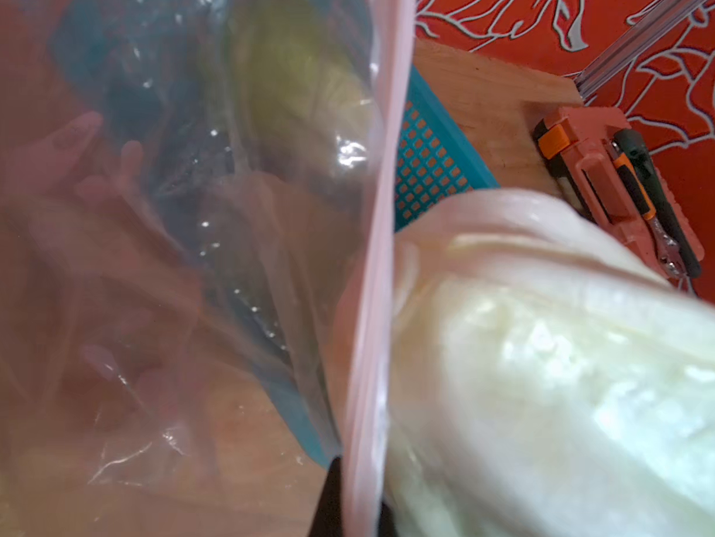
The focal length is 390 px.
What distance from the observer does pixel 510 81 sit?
2.120 ft

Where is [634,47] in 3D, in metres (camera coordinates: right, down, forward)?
(0.504, -0.377, 0.708)

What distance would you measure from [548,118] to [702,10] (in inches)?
13.40

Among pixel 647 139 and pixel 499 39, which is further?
pixel 647 139

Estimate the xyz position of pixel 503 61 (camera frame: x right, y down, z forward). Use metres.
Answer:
(0.246, -0.325, 0.652)

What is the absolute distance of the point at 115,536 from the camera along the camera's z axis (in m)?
0.239

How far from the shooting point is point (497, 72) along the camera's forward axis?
0.637 metres

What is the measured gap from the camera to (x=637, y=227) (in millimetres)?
544

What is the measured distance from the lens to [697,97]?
25.73 inches

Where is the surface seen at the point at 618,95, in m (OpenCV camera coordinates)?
(0.504, -0.314, 0.754)

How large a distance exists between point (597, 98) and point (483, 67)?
322 millimetres

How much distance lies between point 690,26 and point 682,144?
181 mm

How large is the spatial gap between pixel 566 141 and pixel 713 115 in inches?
11.49

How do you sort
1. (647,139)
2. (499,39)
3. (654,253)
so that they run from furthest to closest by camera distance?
1. (647,139)
2. (499,39)
3. (654,253)

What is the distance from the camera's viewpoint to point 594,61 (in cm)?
74.8

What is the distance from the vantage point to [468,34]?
0.609m

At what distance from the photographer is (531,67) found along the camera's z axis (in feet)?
2.364

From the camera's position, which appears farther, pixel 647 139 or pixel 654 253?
pixel 647 139

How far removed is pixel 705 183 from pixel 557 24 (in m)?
0.350

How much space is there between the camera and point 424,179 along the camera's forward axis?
1.259 feet

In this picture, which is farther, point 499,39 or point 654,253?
point 499,39

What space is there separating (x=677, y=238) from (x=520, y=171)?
0.782 feet

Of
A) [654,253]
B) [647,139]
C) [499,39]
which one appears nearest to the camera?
[654,253]
